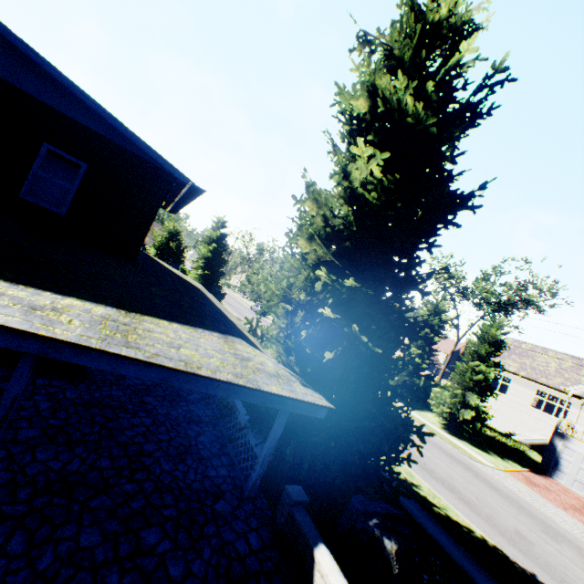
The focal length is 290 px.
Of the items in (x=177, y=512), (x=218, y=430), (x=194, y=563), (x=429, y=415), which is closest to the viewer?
(x=194, y=563)

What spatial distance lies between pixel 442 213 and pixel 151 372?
724 centimetres

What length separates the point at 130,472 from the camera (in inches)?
254

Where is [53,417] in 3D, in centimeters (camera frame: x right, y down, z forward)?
(-575, 302, 704)

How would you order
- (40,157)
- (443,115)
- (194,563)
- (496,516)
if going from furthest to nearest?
(496,516)
(40,157)
(443,115)
(194,563)

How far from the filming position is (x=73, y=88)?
7469 millimetres

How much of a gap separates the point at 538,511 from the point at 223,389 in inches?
780

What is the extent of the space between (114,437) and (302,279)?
619cm

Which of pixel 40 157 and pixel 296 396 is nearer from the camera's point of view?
pixel 296 396

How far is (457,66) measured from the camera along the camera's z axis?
22.9ft

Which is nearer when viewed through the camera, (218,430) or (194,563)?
(194,563)

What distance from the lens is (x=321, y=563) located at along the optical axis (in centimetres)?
530

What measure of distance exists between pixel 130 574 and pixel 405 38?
12685mm

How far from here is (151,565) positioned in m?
4.80

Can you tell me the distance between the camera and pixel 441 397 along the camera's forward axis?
25469 mm

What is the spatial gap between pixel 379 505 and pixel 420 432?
2.16m

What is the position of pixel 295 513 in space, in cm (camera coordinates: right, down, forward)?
(7, 474, 625)

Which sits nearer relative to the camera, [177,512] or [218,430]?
[177,512]

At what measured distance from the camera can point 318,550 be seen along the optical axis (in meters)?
5.51

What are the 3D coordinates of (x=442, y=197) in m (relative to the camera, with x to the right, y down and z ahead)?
(3.51, -2.21, 6.82)

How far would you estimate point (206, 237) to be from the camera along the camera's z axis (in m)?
31.0

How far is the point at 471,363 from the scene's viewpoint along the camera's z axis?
81.5 ft

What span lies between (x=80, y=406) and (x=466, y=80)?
1302 centimetres
